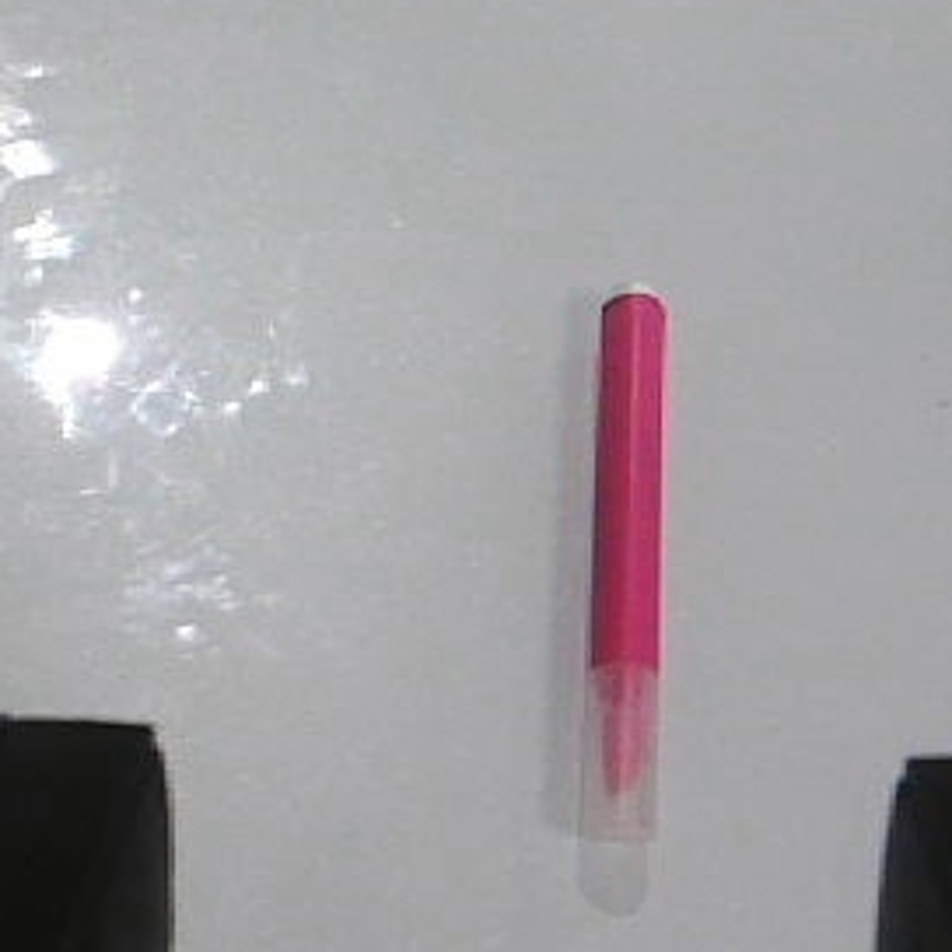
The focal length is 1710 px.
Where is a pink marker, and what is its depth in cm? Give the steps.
Location: (631, 390)
Edges: (618, 839), (637, 289)
Span in the image = √((637 - 618)² + (839 - 289)²) = 550 px
Physical span ≈ 12.6 cm
Depth = focal length · physical span / span in the image = 1710 · 12.6 / 550 = 39.2 cm
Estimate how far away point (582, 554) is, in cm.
38.5
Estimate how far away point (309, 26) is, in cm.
43.4
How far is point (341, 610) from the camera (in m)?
0.37
